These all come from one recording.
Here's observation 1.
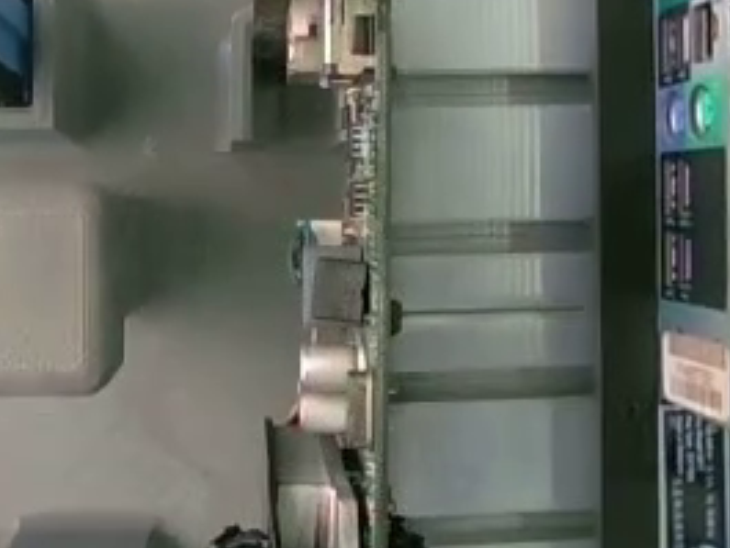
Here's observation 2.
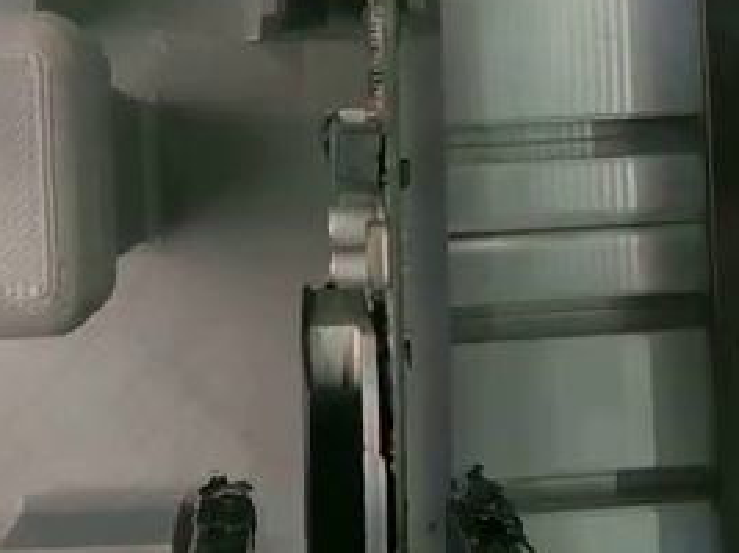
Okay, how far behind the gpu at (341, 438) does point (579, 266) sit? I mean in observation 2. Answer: approximately 8.4cm
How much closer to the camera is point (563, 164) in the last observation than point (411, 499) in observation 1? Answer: 5.2cm
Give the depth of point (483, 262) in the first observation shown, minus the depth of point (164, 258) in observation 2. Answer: 6.3cm
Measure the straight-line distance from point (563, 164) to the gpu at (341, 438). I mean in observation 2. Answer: approximately 10.6cm
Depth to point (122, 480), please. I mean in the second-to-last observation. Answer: approximately 28.1cm
